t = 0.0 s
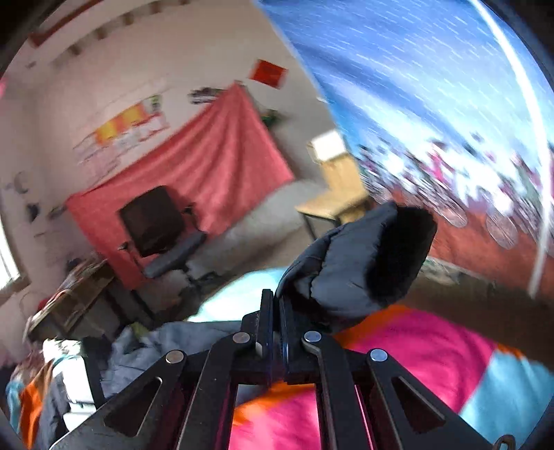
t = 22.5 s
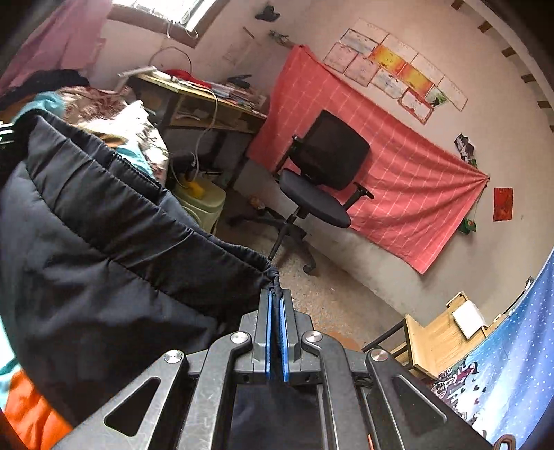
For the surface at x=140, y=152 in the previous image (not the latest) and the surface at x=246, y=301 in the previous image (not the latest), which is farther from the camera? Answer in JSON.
{"value": "surface at x=140, y=152 in the previous image (not the latest)"}
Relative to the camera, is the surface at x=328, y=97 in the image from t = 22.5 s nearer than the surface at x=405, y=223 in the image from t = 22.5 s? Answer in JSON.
{"value": true}
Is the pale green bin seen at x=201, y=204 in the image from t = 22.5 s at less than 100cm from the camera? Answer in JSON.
{"value": true}
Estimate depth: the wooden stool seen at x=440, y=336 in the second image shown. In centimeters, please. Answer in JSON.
{"value_cm": 85.9}
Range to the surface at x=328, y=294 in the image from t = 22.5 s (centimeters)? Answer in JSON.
{"value_cm": 144.3}
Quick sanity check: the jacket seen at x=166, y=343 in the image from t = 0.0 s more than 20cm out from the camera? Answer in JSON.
{"value": true}
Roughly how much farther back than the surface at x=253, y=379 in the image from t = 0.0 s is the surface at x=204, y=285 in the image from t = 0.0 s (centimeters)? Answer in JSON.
{"value_cm": 146.3}
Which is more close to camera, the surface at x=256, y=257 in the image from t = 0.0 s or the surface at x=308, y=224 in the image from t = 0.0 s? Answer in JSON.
{"value": "surface at x=308, y=224 in the image from t = 0.0 s"}
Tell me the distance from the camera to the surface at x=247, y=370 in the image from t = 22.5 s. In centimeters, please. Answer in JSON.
{"value_cm": 6.5}
